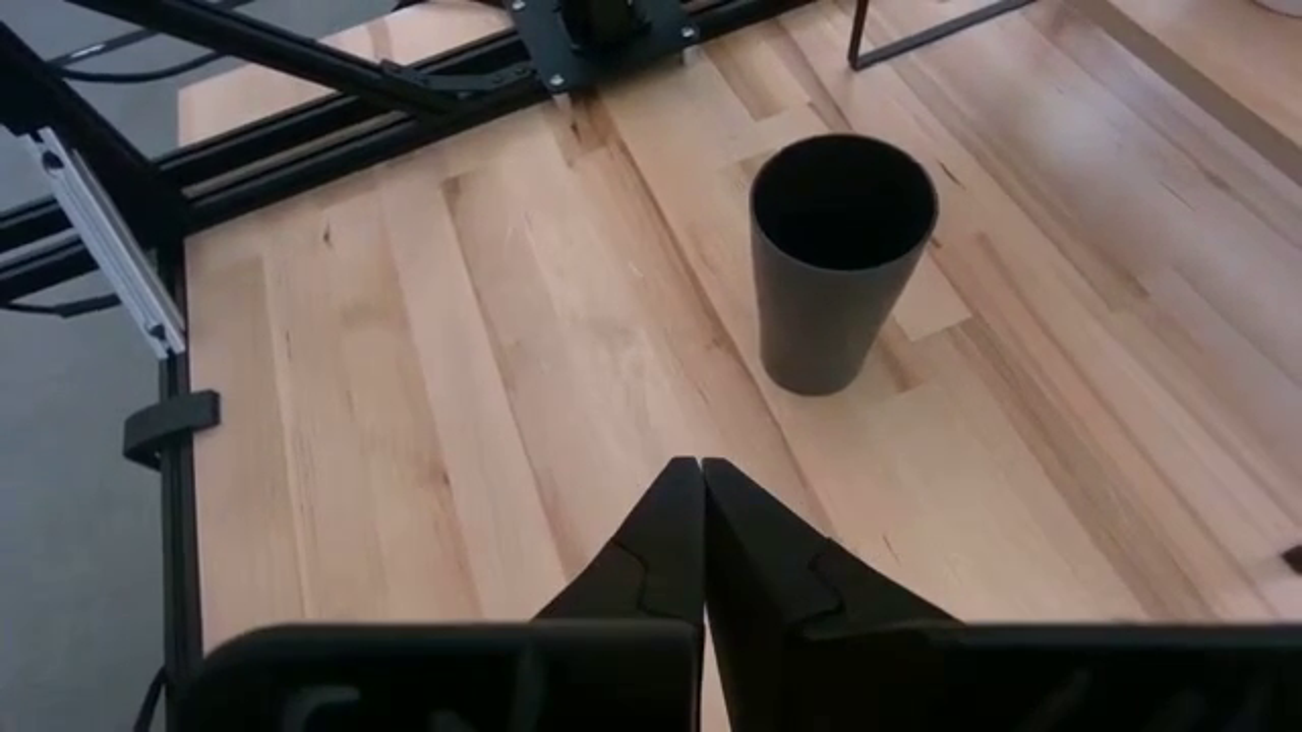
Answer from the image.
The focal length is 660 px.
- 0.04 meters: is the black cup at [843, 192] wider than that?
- yes
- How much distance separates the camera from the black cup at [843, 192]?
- roughly 30.9 centimeters
